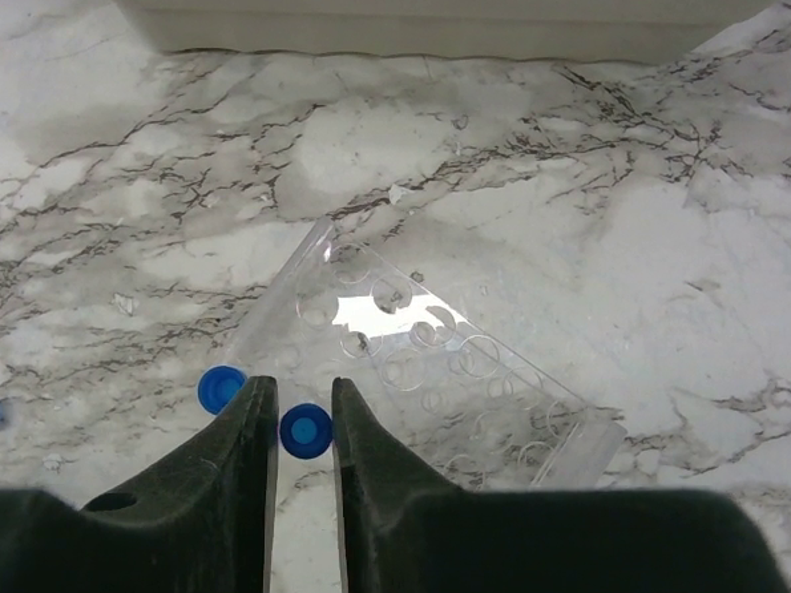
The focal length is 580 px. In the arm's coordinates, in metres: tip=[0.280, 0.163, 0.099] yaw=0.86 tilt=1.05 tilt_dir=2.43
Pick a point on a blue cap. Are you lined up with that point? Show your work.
Blue cap: pixel (307, 424)
Where the gripper would land, going straight down: (305, 392)
Error right in the picture ≈ 0.001 m
Error up in the picture ≈ -0.009 m
Picture right, in the arm's axes = (cos(yaw), sin(yaw)) = (cos(0.86), sin(0.86)) = (0.652, 0.758)
Picture up, in the arm's axes = (-sin(yaw), cos(yaw)) = (-0.758, 0.652)
Move = error right × picture right + error up × picture up = 0.001 × (0.652, 0.758) + (-0.009) × (-0.758, 0.652) = (0.007, -0.005) m
New position = tip + move = (0.280, 0.163) + (0.007, -0.005) = (0.287, 0.158) m
Distance to move = √(0.007² + (-0.005)²) = 0.009 m
Lined up (within 0.02 m)? 0.009 < 0.02, so yes
